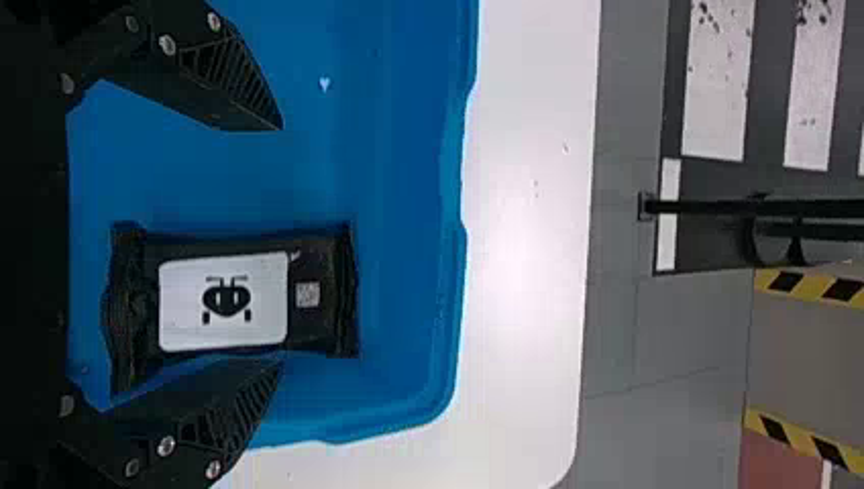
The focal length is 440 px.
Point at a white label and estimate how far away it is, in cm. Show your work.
Pixel: (223, 294)
Edges: (220, 257), (227, 346)
Span in the image = sqrt((227 - 220)**2 + (346 - 257)**2) = 89 px
Physical span ~ 5.1 cm
Depth = focal length * physical span / span in the image = 440 * 5.1 / 89 = 25.2 cm
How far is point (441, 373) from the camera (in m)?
0.269
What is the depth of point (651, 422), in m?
1.695
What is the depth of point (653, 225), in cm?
160.1
